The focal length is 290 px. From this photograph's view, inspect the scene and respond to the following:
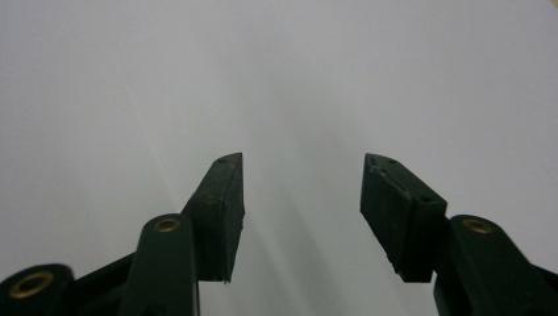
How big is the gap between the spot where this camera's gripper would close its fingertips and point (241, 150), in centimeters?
8.1

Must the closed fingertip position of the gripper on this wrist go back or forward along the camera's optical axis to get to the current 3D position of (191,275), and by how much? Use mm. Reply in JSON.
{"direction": "back", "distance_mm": 59}

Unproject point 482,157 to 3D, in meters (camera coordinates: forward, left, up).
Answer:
(0.215, -0.154, 0.000)

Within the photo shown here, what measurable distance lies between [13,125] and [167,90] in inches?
3.53

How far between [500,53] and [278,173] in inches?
8.93

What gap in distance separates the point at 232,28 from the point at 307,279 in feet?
0.591

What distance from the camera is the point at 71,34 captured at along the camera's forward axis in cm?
18.9

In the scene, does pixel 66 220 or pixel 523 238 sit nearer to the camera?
pixel 66 220

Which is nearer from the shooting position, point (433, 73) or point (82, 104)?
point (82, 104)

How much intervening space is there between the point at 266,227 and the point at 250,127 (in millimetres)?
66

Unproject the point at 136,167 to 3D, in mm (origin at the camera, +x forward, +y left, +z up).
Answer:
(173, 86, -6)

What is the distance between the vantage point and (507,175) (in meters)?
0.214

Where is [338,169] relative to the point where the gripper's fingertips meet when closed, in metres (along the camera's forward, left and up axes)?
(0.081, -0.032, -0.001)

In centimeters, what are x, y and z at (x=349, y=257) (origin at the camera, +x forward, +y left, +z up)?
(17.8, -4.4, -6.2)

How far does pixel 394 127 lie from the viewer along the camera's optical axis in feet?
0.687

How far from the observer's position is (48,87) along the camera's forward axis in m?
0.177

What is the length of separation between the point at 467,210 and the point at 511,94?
11.4cm

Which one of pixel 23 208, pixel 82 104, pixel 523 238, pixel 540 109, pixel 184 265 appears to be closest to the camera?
pixel 184 265

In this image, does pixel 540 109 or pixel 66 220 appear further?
pixel 540 109

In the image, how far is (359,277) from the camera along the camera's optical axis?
17.6 centimetres

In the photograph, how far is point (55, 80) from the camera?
179 millimetres

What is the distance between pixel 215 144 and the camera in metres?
0.184

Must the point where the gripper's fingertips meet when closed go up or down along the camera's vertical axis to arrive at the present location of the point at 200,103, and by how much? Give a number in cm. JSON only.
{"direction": "up", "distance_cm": 4.3}

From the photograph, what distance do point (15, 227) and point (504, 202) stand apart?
0.313 metres

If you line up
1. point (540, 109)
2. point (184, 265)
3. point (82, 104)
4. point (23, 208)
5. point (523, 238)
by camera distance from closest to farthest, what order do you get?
point (184, 265) → point (23, 208) → point (82, 104) → point (523, 238) → point (540, 109)

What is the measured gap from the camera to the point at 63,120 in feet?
0.569

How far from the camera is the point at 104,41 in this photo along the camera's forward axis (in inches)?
7.53
